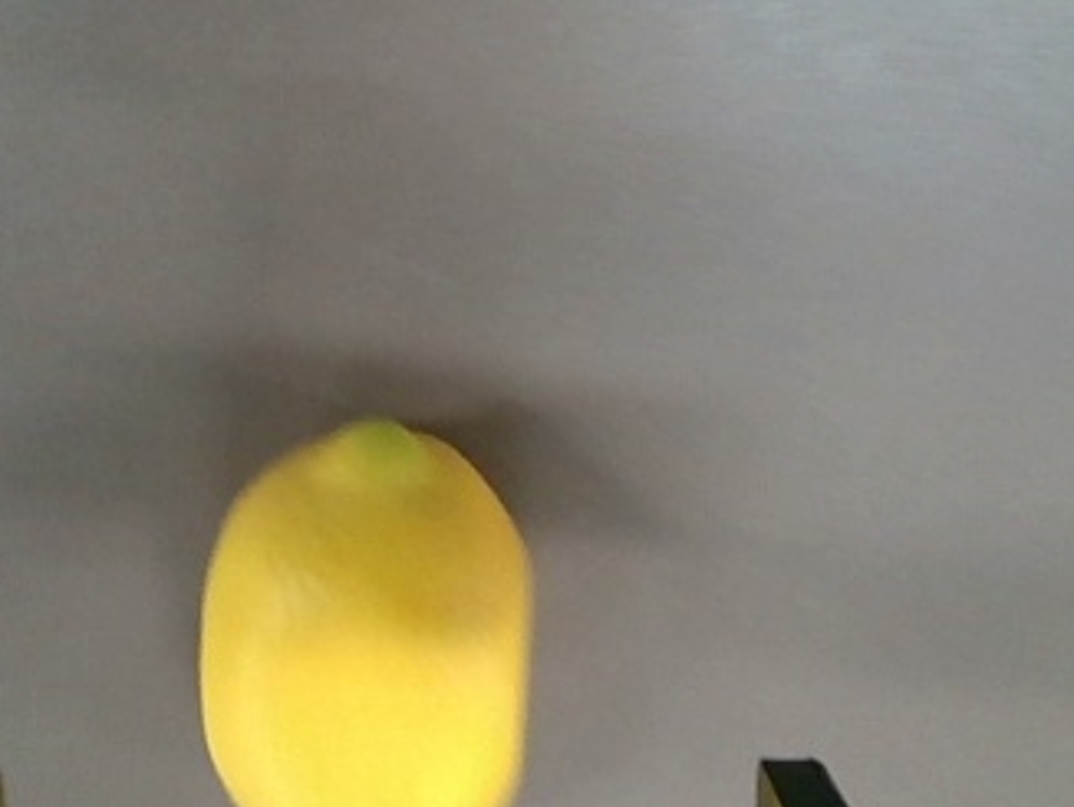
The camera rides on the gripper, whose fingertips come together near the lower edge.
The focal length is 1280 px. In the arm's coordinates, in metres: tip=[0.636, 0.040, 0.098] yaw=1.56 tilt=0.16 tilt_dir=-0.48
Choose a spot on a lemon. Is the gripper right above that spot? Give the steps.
Lemon: pixel (367, 604)
Spot straight below the gripper: (421, 596)
Gap right in the picture ≈ -0.009 m
Gap up in the picture ≈ 0.000 m
Picture right, in the arm's axes = (cos(yaw), sin(yaw)) = (cos(1.56), sin(1.56)) = (0.011, 1.000)
Picture up, in the arm's axes = (-sin(yaw), cos(yaw)) = (-1.000, 0.011)
Move = gap right * picture right + gap up * picture up = -0.009 * (0.011, 1.000) + 0.000 * (-1.000, 0.011) = (0.000, -0.009) m
Goal = tip + move = (0.636, 0.040) + (0.000, -0.009) = (0.636, 0.031) m
Length of the move = sqrt(0.000^2 + (-0.009)^2) = 0.009 m
Lined up (within 0.02 m)? 0.009 < 0.02, so yes
